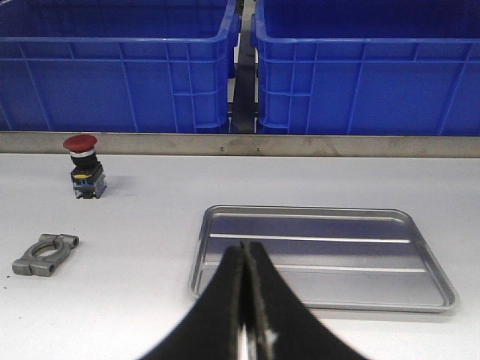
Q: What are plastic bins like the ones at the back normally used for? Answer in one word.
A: Storage
Q: Along the viewing direction, how far away is the whole tray seen at (322,259)?
A: 14.6 in
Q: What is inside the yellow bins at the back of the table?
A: The bins at the back are blue, not yellow, and their contents can't be seen.
Q: how far sideways is the whole tray seen at (322,259) from the tool tip
A: right: 3.2 in
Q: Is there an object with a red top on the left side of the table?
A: Yes, an object with a red top stands on the left side of the table.
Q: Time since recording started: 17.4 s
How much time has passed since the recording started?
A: 17.4 seconds have passed since the recording started.
